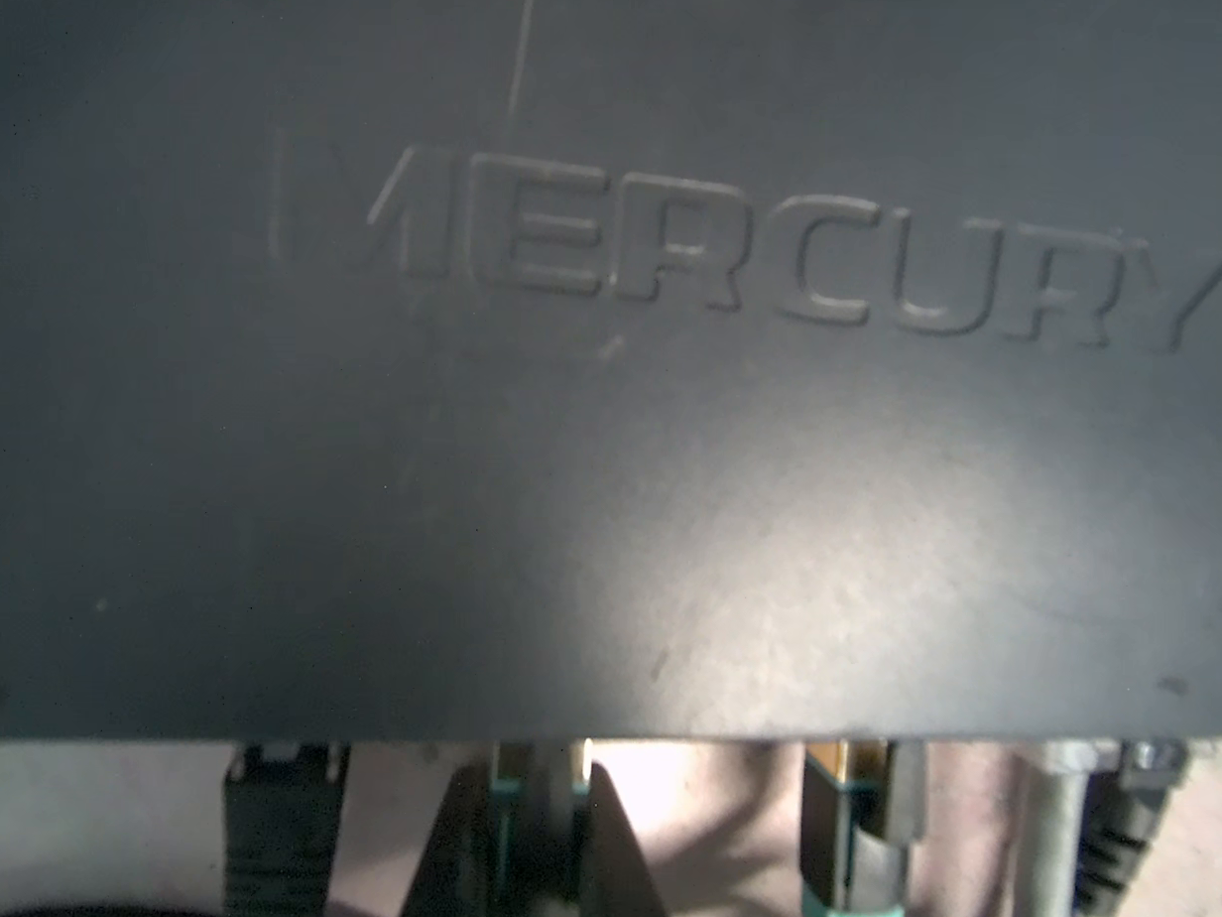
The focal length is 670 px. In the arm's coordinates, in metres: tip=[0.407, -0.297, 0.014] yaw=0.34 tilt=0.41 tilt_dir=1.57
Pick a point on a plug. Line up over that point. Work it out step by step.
Plug: pixel (524, 850)
Where the gripper would land: (521, 783)
Error right in the picture: about -0.002 m
Error up in the picture: about 0.002 m
Picture right, in the arm's axes = (cos(yaw), sin(yaw)) = (cos(0.34), sin(0.34)) = (0.943, 0.333)
Picture up, in the arm's axes = (-sin(yaw), cos(yaw)) = (-0.333, 0.943)
Move = error right * picture right + error up * picture up = -0.002 * (0.943, 0.333) + 0.002 * (-0.333, 0.943) = (-0.003, 0.001) m
Goal = tip + move = (0.407, -0.297) + (-0.003, 0.001) = (0.404, -0.296) m
Distance to move = sqrt((-0.003)^2 + 0.001^2) = 0.003 m
Lined up already (within 0.02 m)? 0.003 < 0.02, so yes
